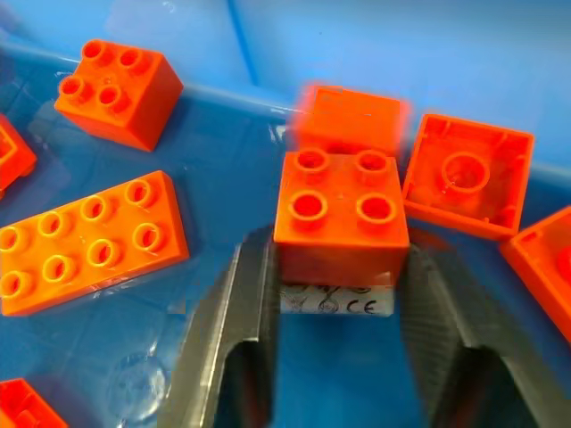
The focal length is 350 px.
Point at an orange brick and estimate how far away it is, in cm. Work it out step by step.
Location: (119, 234)
Edge pixels: (71, 203), (101, 288)
Apparent span = √((101 - 71)² + (288 - 203)²) = 90 px
Real span ≈ 2.9 cm
Depth = focal length · real span / apparent span = 350 · 2.9 / 90 = 11.3 cm
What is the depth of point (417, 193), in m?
0.100
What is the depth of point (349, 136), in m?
0.099
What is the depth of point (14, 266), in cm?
11.0
